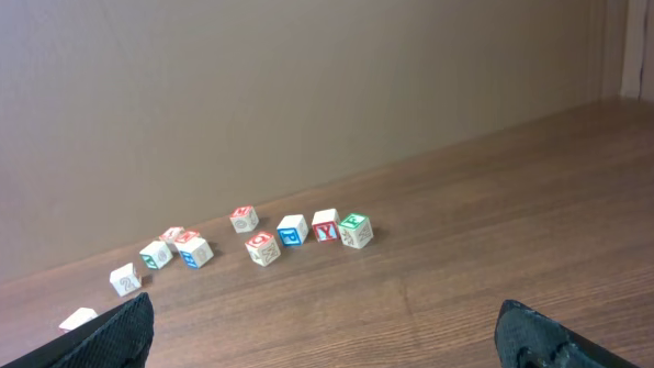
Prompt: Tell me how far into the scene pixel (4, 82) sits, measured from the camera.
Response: roughly 52.5 centimetres

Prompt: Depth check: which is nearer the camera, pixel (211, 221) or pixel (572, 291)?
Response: pixel (572, 291)

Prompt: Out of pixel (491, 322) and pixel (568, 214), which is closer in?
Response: pixel (491, 322)

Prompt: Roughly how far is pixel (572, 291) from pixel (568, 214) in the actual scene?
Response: roughly 11.6 centimetres

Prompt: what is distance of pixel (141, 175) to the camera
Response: roughly 60.1 centimetres

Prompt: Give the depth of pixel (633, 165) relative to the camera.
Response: roughly 42.6 centimetres

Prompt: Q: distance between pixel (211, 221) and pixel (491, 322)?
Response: roughly 48.8 centimetres

